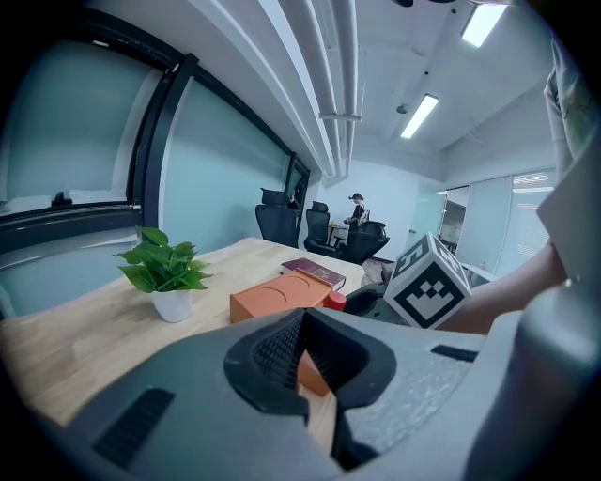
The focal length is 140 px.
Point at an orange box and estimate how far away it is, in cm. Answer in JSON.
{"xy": [295, 289], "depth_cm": 36.2}
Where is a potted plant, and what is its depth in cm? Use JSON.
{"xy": [172, 274], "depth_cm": 22.3}
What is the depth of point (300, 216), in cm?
294.7
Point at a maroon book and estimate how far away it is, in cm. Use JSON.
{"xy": [332, 278], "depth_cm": 51.9}
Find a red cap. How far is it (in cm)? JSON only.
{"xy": [334, 301], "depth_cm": 19.9}
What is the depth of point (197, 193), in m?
0.825
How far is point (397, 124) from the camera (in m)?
2.266
